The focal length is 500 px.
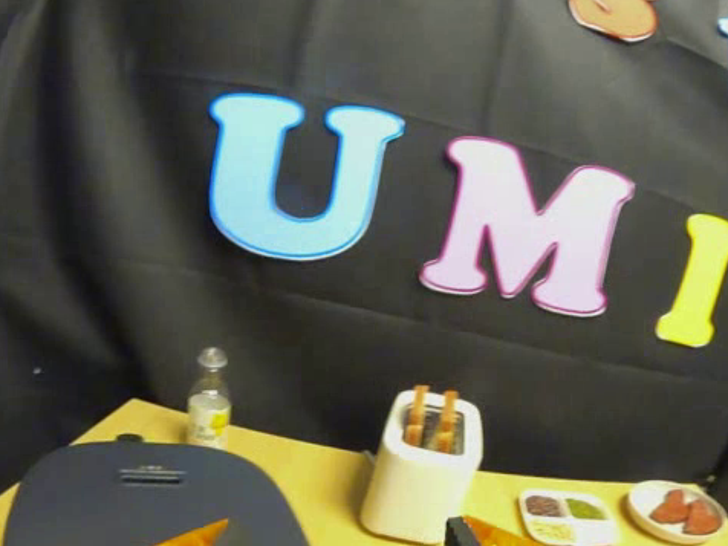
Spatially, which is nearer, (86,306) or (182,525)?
(182,525)

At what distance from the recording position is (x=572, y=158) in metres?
0.798

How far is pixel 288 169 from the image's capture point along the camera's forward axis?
2.660 feet

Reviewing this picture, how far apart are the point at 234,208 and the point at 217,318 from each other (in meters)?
0.219

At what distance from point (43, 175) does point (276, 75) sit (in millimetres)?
497

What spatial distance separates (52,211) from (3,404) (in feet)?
1.497

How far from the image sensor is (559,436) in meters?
0.864

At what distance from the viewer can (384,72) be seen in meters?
0.790

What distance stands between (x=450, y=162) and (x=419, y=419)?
0.478m

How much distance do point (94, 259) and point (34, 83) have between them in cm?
45.7

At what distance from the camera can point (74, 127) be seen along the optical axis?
2.556 feet

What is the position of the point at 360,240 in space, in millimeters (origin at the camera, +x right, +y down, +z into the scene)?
(-7, -61, 825)

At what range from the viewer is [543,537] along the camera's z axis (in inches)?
22.45

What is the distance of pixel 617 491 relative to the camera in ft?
2.400

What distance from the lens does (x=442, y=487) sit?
0.530 metres

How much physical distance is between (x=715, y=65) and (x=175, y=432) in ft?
4.388

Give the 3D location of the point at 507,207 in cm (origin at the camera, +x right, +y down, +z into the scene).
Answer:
(24.3, -12.9, 81.5)

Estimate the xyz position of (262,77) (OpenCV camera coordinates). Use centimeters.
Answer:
(-17.6, -39.1, 79.3)

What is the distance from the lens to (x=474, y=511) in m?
0.650

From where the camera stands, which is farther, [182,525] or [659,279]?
[659,279]
